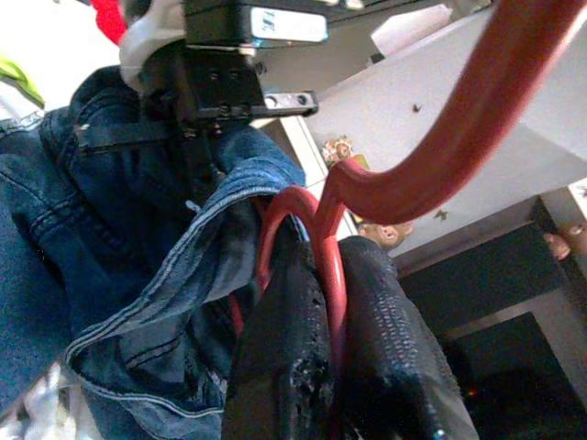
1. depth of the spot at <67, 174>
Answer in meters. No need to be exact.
approximately 0.23 m
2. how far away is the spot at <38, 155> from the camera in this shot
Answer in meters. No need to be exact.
approximately 0.23 m
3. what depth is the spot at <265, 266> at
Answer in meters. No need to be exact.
approximately 0.13 m
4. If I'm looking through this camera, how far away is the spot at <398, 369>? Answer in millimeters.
approximately 54 mm
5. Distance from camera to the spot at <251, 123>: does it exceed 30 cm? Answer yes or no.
no
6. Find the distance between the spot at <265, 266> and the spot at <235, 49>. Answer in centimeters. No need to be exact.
approximately 10 cm
